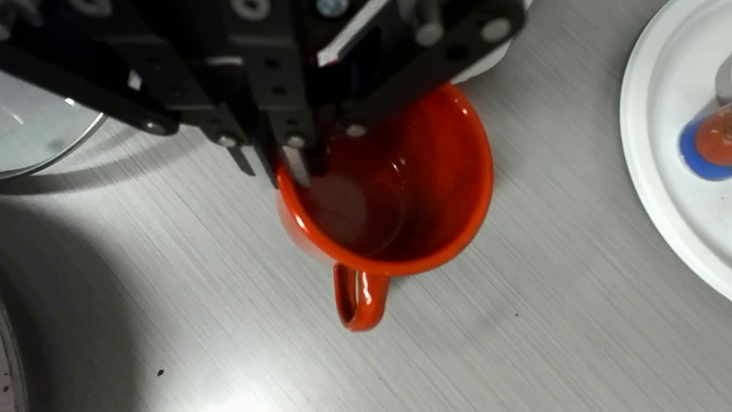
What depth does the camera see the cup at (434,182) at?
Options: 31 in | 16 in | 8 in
8 in
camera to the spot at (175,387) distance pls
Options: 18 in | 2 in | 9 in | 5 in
9 in
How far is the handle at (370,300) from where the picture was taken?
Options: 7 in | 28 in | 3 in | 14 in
7 in
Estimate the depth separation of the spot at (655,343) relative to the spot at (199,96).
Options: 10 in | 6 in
6 in
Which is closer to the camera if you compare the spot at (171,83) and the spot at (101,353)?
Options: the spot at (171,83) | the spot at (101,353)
the spot at (171,83)
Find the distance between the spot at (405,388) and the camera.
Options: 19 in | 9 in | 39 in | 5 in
9 in
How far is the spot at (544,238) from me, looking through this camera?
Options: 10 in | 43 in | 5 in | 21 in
10 in
